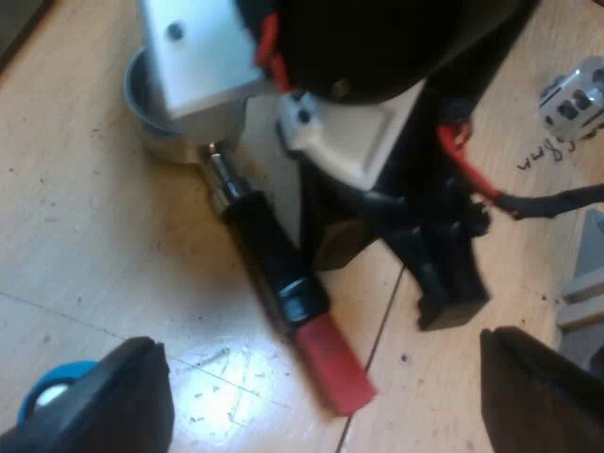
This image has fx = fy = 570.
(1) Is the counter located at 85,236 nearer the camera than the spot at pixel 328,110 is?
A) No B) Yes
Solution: A
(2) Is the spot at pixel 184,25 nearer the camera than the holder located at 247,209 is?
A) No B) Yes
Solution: B
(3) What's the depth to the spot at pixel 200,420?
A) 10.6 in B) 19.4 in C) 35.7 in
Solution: A
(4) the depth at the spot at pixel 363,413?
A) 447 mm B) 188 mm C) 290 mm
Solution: C
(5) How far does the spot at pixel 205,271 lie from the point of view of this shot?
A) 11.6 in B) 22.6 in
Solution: A
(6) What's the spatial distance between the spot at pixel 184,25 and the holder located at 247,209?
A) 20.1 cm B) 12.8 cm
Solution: B
